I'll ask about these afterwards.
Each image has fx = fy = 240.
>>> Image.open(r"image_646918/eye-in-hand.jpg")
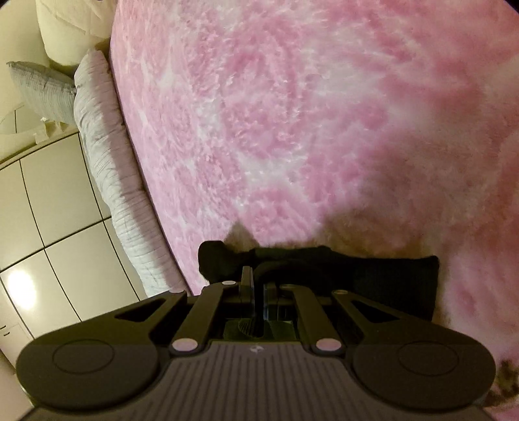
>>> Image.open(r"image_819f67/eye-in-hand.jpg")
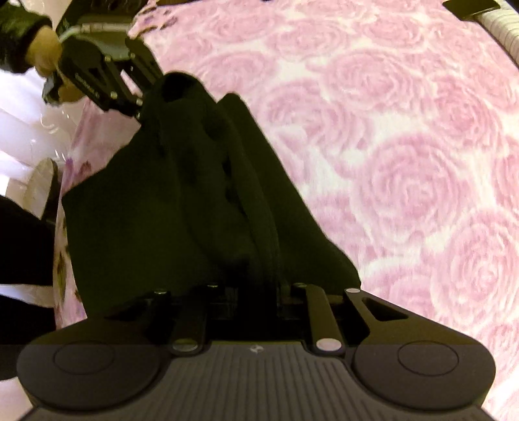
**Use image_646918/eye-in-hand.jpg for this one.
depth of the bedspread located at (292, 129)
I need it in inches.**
About 6.6 inches from the camera.

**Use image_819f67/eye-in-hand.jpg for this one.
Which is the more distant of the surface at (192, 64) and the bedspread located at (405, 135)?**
The surface at (192, 64) is farther.

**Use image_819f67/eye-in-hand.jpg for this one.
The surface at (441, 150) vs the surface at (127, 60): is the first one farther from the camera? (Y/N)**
Y

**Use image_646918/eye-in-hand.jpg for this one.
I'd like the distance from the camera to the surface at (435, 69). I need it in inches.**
The surface at (435, 69) sits about 2.8 inches away.

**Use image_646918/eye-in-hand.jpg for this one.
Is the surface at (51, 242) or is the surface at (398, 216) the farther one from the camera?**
The surface at (51, 242) is further.

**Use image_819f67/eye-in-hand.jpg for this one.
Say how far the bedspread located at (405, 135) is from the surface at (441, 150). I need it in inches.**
1.9 inches

